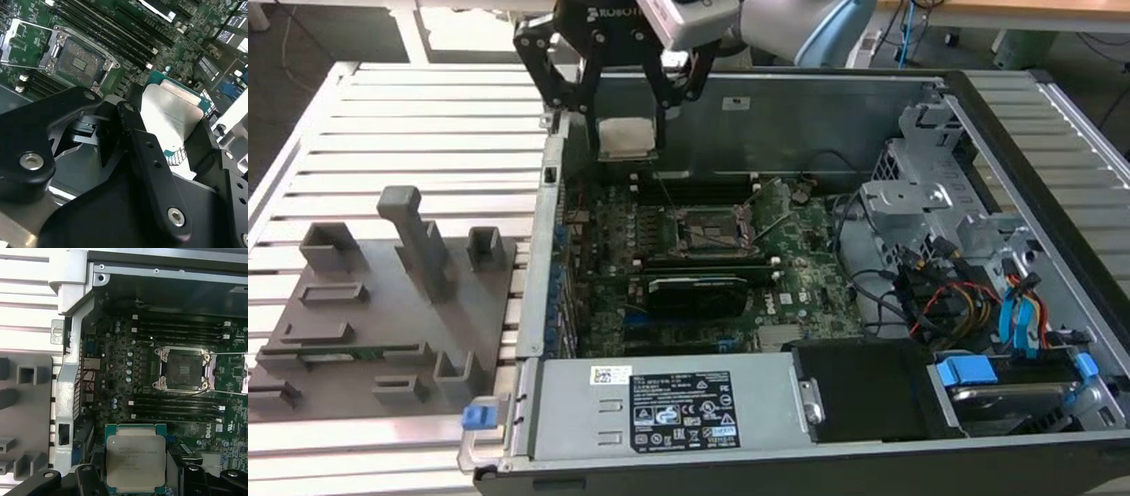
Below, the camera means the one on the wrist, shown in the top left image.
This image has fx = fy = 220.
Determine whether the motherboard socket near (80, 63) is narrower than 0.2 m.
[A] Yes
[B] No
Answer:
[A] Yes
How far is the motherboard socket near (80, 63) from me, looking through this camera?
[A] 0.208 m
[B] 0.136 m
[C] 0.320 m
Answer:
[C] 0.320 m
